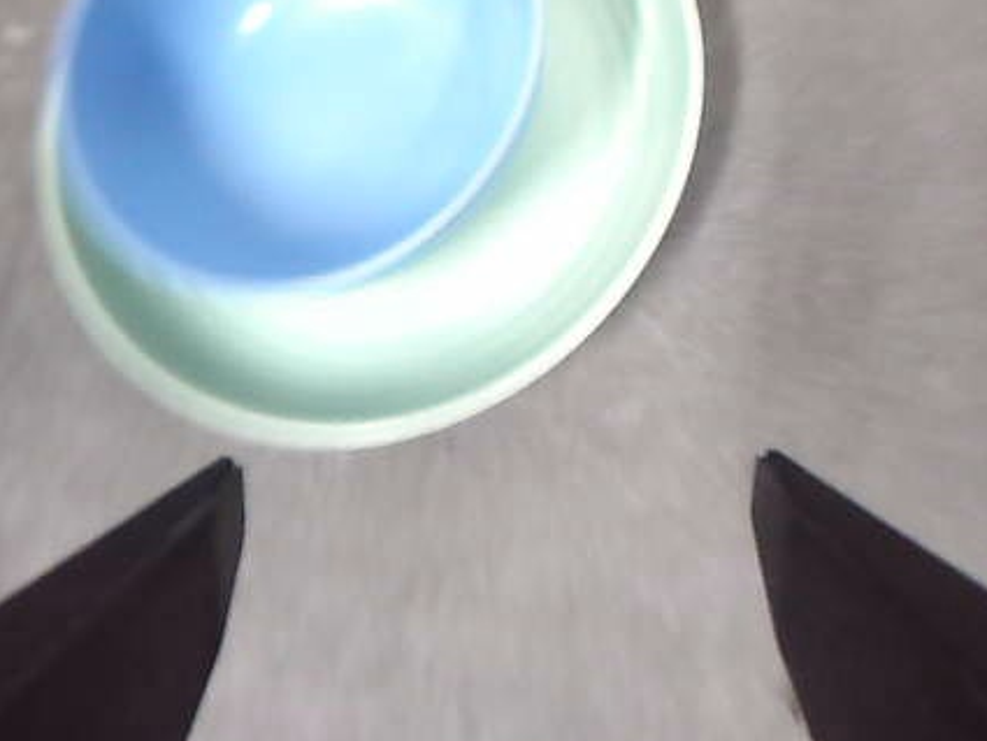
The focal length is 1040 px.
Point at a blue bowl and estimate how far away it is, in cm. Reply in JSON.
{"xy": [303, 31], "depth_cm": 34.4}
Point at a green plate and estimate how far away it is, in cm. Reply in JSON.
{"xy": [400, 356], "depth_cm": 30.3}
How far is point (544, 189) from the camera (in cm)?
30.9
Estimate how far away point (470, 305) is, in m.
0.304
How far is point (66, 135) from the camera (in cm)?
29.1
